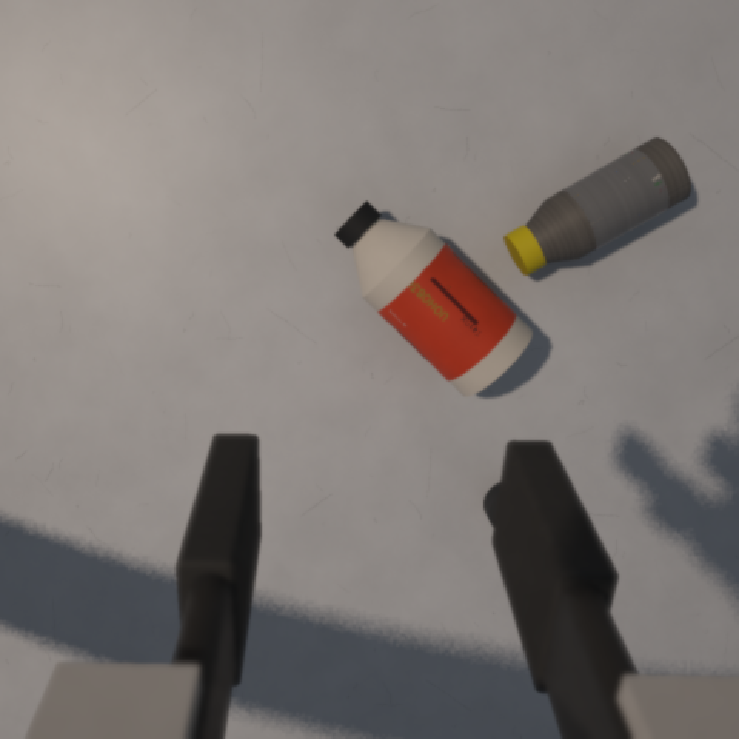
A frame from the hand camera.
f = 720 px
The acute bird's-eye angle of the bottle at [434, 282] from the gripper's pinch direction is 43°.
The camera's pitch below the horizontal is 80°.
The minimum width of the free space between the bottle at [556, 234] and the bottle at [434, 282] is 2.3 centimeters.
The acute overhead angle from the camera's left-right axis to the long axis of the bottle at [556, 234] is 29°.
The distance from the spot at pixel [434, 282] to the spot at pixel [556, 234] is 8.4 centimeters.
